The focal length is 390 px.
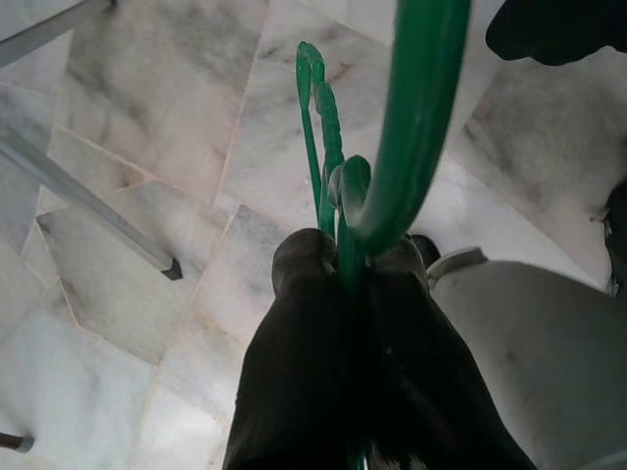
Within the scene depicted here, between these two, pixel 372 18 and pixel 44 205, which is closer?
pixel 372 18

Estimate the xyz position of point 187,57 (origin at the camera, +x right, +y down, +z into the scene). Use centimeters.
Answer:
(-19.2, -27.5, 59.7)

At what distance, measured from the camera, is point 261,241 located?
2.031ft

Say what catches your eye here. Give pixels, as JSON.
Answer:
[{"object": "thin green plastic hanger", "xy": [412, 128]}]

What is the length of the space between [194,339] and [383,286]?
65.7cm

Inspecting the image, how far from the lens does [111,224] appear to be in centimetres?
53.9

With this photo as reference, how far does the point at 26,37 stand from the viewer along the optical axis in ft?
1.40

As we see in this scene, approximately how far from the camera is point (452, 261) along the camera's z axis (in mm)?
254

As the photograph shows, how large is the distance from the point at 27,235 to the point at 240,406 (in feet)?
2.61

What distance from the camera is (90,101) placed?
0.63 metres

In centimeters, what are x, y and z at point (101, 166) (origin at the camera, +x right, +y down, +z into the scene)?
(-34.9, -11.6, 64.4)

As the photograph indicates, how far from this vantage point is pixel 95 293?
680 millimetres

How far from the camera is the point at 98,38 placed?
0.62m

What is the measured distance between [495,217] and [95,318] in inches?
26.85

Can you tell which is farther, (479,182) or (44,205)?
(44,205)

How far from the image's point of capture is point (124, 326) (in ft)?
2.24

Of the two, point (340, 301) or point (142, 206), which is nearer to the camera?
point (340, 301)

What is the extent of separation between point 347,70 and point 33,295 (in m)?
0.67
